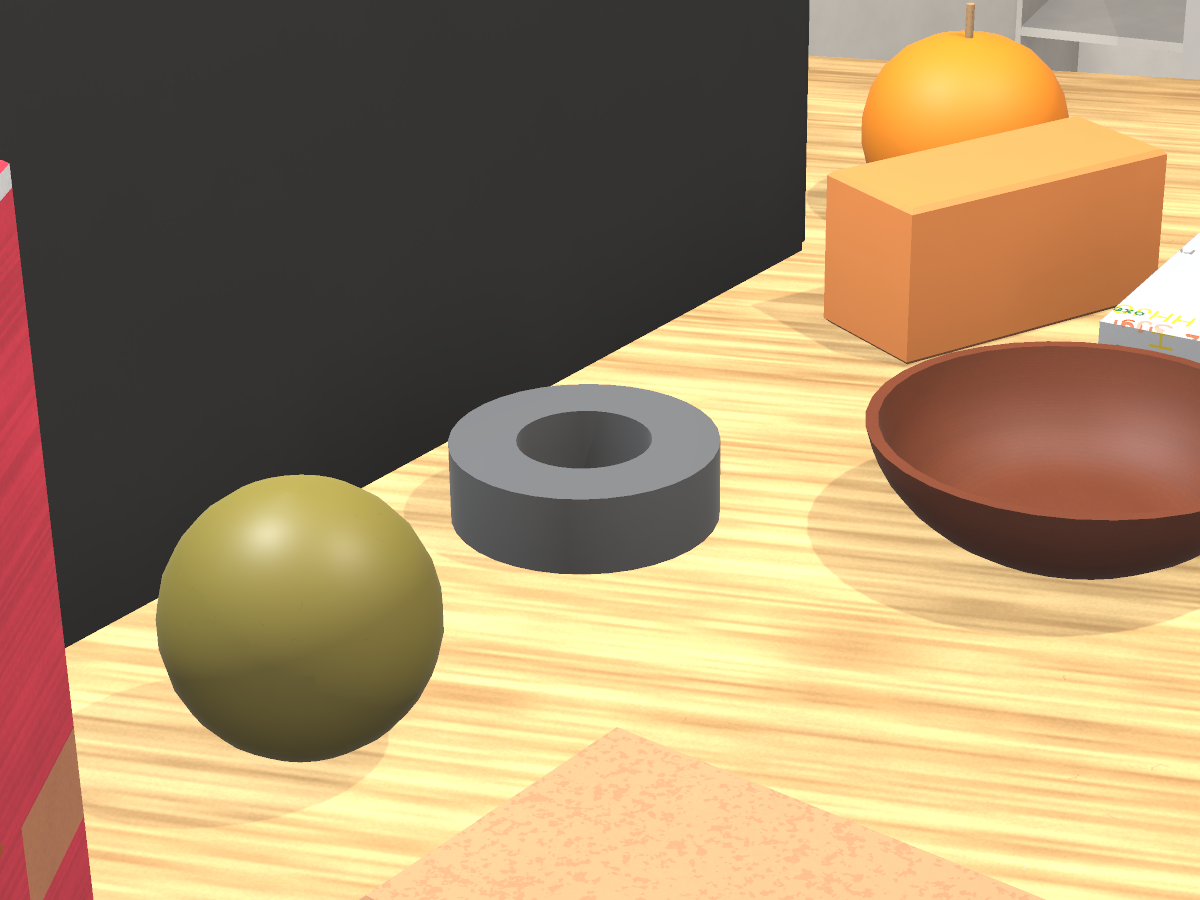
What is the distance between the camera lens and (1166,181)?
0.836 m

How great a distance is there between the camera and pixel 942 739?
1.759 feet

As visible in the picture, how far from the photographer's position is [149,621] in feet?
1.920

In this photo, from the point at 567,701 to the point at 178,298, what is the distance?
0.402 feet

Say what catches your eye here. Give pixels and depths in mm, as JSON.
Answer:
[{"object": "ball", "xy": [300, 618], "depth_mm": 499}]

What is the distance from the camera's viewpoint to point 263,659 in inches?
19.67

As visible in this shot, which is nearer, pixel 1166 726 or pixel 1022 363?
pixel 1166 726

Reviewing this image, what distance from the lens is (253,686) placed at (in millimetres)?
502

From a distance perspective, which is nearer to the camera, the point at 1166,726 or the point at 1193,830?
the point at 1193,830

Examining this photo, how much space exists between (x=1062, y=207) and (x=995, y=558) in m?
0.162

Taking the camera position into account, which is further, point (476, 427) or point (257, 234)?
point (476, 427)

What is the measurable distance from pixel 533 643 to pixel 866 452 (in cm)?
12.4

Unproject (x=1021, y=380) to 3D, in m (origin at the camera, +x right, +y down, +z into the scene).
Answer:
(0.103, -0.017, 0.647)

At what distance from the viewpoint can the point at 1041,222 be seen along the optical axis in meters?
0.713

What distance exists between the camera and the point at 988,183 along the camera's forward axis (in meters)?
0.705

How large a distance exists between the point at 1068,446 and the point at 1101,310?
0.349 ft

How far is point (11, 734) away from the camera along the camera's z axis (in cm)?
38.6

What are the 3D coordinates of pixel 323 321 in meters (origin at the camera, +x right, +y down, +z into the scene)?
(-0.064, -0.030, 0.617)
